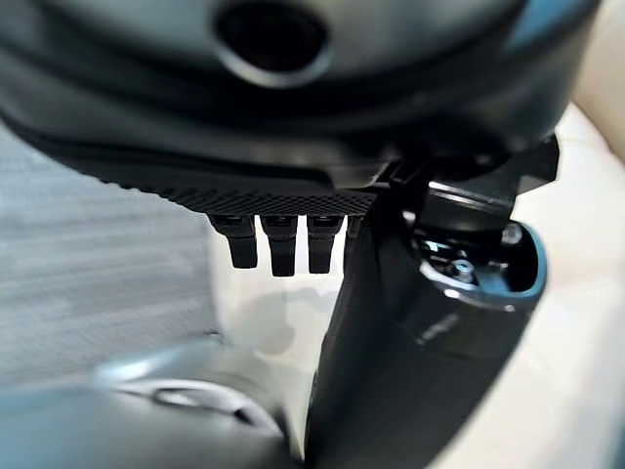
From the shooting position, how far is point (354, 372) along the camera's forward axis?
0.067 meters

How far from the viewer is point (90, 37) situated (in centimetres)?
3.9

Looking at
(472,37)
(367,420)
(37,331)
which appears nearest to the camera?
(472,37)

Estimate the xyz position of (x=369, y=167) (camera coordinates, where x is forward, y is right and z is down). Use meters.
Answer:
(0.060, 0.009, -0.016)

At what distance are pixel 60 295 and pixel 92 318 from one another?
0.086 m

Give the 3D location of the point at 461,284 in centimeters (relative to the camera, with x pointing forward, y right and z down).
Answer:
(5.3, 2.4, 0.7)

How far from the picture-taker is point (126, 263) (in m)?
0.653

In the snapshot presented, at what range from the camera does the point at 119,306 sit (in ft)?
2.037

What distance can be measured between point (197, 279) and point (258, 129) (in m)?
0.674

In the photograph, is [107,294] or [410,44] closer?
[410,44]

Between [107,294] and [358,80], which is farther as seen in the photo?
[107,294]

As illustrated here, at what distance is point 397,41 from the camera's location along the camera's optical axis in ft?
0.140

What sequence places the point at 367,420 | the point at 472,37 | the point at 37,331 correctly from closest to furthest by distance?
1. the point at 472,37
2. the point at 367,420
3. the point at 37,331

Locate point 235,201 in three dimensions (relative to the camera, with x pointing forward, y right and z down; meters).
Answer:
(0.078, -0.024, -0.012)

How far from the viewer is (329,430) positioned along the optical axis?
0.077 m

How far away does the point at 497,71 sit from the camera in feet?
0.146

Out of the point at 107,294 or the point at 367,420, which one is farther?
the point at 107,294

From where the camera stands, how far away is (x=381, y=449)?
0.229 ft

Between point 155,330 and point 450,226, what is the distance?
27.32 inches

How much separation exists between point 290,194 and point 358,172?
0.019 metres

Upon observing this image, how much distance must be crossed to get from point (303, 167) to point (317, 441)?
2.92 inches

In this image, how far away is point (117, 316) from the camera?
24.16 inches

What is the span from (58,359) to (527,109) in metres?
0.795
